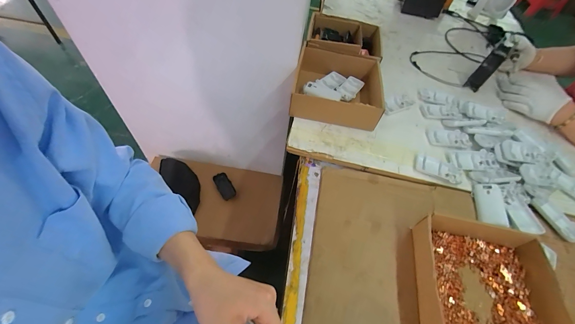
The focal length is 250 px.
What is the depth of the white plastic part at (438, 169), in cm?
54.7
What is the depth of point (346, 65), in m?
0.586
